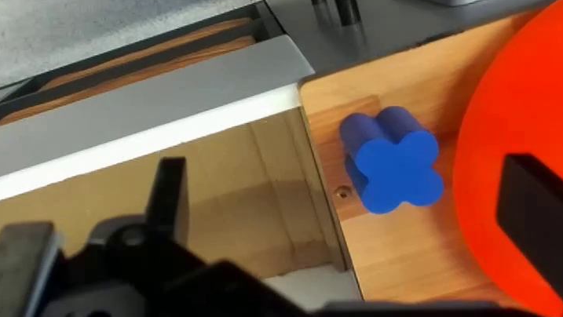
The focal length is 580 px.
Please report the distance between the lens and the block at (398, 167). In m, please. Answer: 0.266 meters
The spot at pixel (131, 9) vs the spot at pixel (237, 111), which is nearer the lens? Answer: the spot at pixel (237, 111)
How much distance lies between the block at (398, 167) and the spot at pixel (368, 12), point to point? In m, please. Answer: 0.237 meters
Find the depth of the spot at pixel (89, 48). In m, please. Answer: 0.873 meters
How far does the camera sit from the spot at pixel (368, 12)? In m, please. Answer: 0.468 meters
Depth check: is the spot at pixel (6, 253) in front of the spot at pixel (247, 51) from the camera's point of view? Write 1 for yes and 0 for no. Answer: 1
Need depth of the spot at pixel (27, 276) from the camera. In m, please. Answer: 0.099 meters
